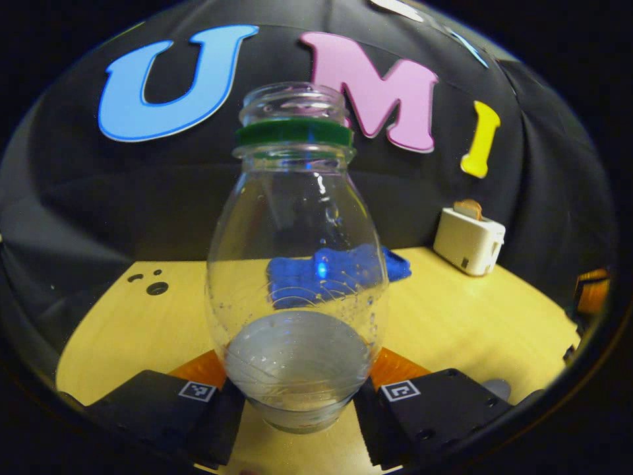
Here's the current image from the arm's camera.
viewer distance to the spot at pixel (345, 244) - 7.7cm.
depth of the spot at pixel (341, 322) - 7.7cm.
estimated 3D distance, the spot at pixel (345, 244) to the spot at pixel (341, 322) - 3.5cm.
